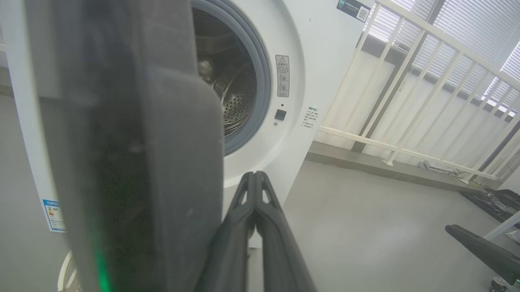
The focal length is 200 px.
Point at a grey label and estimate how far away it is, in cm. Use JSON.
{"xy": [282, 76], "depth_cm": 40.3}
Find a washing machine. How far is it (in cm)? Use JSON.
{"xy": [320, 61], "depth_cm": 38.9}
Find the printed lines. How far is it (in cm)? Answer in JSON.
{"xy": [312, 117], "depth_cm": 44.2}
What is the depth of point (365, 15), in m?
0.364
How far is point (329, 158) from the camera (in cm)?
140.1
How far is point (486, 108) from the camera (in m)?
1.372
